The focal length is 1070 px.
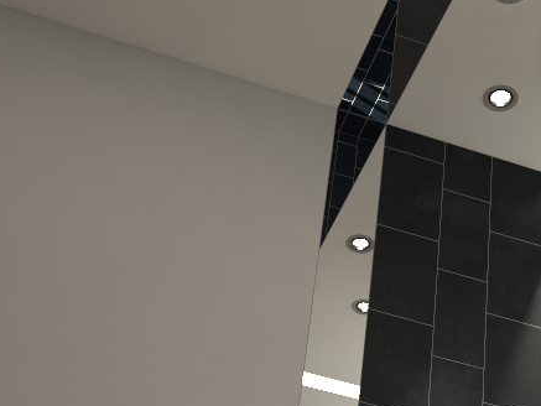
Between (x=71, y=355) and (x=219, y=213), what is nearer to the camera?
(x=71, y=355)

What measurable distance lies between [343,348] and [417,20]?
173 centimetres

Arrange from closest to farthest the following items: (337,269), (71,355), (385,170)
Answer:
(71,355)
(337,269)
(385,170)

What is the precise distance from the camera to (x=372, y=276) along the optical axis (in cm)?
567

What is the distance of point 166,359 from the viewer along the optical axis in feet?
16.5

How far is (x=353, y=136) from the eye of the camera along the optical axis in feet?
20.4

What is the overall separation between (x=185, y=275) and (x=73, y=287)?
0.56 meters

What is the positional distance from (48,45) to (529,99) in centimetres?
260

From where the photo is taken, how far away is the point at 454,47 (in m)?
5.90

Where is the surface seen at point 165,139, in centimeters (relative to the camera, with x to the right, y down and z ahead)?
(-55, -32, 584)

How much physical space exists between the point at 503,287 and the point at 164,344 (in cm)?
196

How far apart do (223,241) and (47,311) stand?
1003 mm

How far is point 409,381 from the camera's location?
17.5 ft

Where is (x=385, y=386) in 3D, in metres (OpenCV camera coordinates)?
(0.58, 0.90, 5.28)

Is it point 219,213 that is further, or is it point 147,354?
point 219,213

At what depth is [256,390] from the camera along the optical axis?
199 inches

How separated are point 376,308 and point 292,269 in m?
0.48

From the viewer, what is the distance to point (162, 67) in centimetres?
614

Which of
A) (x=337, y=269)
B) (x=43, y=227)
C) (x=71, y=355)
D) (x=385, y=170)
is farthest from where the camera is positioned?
(x=385, y=170)

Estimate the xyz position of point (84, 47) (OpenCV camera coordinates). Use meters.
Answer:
(-0.99, -0.80, 6.07)

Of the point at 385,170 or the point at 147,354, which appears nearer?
the point at 147,354

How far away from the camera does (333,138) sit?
20.3ft

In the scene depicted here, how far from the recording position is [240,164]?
19.3 feet
